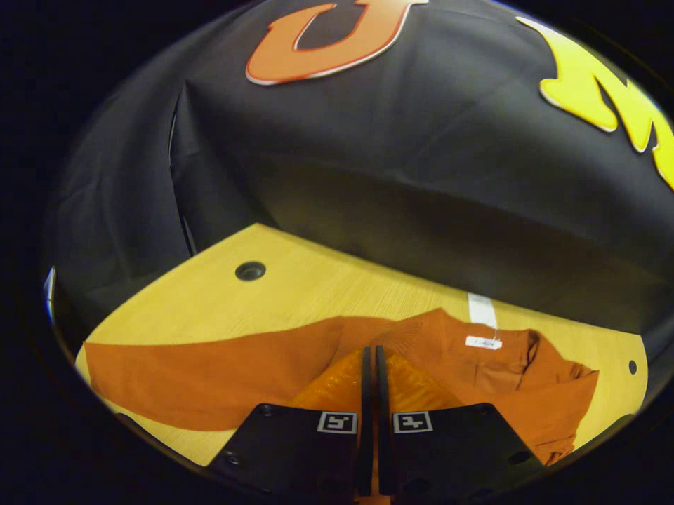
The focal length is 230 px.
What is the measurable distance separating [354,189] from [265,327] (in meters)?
0.249

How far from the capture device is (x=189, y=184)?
1.576ft

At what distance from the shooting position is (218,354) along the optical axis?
0.226 metres

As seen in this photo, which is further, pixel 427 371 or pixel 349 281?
pixel 349 281

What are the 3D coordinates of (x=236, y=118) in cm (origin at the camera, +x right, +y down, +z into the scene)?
(-20.0, -27.8, 31.7)

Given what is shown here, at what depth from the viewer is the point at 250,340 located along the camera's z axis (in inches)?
9.95

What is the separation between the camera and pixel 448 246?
29.8cm

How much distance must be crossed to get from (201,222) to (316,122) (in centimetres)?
46.4

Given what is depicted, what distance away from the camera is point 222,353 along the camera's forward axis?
229mm

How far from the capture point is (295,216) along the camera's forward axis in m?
0.423

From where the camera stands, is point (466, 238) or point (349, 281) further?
point (349, 281)

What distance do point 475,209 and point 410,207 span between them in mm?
87

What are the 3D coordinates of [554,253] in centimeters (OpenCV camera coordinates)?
(29.3, -0.1, 20.0)

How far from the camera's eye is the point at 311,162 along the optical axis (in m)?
0.307

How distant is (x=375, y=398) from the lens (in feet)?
0.263

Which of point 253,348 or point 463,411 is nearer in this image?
point 463,411

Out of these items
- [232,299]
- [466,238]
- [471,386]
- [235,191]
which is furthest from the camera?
[235,191]

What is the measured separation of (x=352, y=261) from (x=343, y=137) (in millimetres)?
249

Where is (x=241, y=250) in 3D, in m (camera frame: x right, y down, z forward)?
(-0.200, -0.007, 0.439)

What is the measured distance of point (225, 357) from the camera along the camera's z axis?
0.224m

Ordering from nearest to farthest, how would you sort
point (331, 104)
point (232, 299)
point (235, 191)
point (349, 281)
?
point (331, 104), point (232, 299), point (349, 281), point (235, 191)

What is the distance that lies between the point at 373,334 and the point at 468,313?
167 mm

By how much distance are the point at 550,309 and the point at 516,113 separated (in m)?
0.379
